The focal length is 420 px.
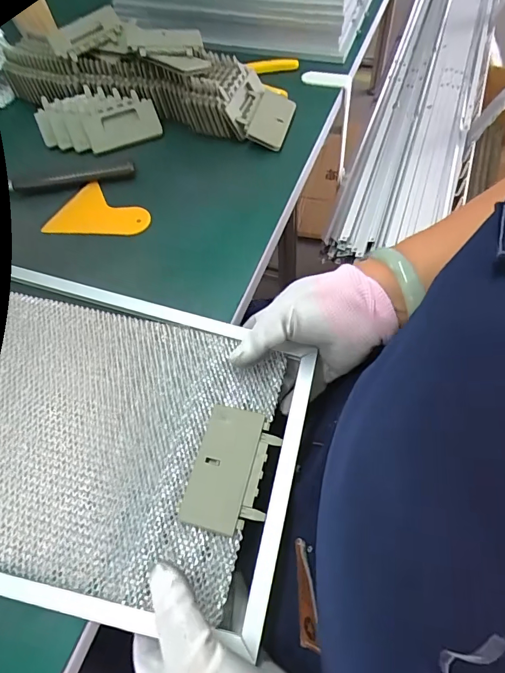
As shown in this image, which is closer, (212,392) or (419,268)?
(419,268)

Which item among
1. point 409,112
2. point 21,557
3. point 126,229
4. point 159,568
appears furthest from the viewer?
point 409,112

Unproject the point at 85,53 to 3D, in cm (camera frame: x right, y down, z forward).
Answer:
(-19.4, -33.0, 48.7)

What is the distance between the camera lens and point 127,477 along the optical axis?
0.303 m

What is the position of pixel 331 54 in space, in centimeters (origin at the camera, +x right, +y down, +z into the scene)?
(10.4, -37.4, 55.4)

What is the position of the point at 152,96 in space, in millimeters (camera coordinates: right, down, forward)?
(-119, -286, 497)

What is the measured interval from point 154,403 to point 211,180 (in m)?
0.336

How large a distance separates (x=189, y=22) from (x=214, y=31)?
0.052 metres

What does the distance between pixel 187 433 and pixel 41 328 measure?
0.166 metres

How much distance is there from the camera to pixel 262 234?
0.616m

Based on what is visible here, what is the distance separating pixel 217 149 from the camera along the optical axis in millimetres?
509

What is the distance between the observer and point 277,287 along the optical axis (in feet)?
3.785

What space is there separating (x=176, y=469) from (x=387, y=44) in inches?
72.75

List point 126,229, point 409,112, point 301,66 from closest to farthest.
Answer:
point 126,229 → point 301,66 → point 409,112

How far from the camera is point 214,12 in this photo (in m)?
0.570

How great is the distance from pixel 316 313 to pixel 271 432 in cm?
9.4

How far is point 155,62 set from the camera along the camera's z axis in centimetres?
46.9

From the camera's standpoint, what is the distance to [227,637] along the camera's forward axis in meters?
0.242

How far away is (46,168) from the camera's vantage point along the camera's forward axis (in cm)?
53.6

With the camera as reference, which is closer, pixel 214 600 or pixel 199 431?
pixel 214 600

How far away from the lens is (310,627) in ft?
0.847

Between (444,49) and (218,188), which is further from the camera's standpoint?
(444,49)

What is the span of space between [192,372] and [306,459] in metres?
0.114
